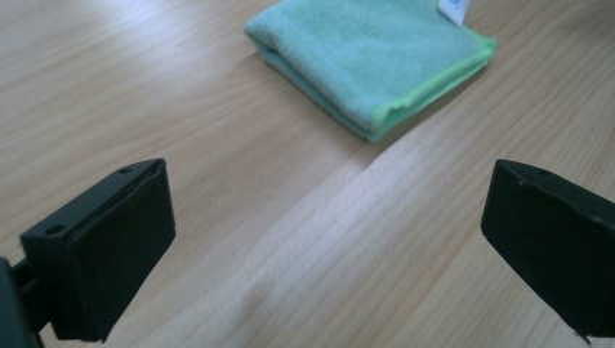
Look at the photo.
I'd like the distance from the camera to the spot at pixel column 25, row 92.
21.6 cm
how far away is the cloth located at column 370, row 61 from the camera in this shot
19.6 cm
What's the z-distance of the spot at pixel column 361, row 167 from the camera?
17.9 cm
Compute the depth of the spot at pixel column 369, row 179 in camera coordinates.
17.5 cm
Depth-wise, which is further back, the spot at pixel column 225, row 203 or the spot at pixel column 183, row 302?
The spot at pixel column 225, row 203
What's the depth of the spot at pixel column 357, row 109 in this frame?
17.7 cm
From the camera, how far is the spot at pixel column 247, row 228?
16.3 cm
